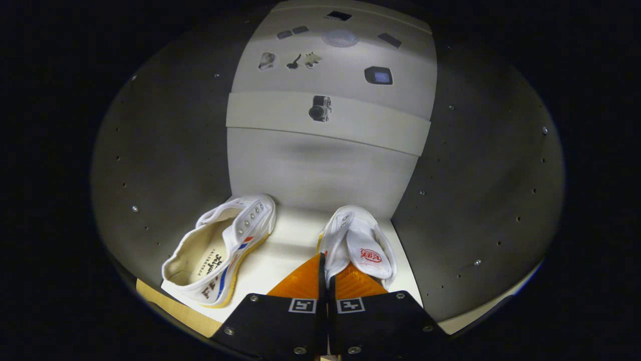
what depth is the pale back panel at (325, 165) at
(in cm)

around 28.1 cm

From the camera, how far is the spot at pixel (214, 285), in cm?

around 10.7 cm

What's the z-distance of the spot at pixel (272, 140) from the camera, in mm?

around 261 mm

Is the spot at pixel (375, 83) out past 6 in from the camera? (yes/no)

yes

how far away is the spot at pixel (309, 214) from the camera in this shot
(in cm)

around 32.1 cm

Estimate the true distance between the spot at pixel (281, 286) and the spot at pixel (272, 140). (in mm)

around 250 mm

